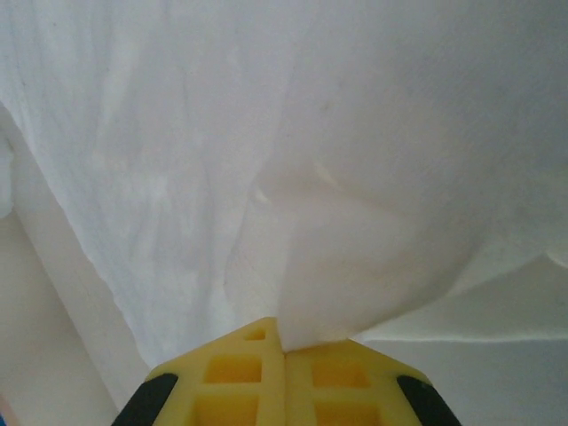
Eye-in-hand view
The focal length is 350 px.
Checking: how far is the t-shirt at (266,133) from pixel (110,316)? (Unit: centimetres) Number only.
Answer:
33.7
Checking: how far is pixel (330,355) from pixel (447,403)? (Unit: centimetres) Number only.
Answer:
6.3
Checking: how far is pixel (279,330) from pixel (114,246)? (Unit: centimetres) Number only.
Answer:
23.2
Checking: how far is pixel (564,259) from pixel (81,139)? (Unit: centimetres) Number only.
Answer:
27.1
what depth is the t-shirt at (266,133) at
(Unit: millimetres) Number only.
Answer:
120
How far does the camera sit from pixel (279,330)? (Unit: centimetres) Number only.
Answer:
8.3
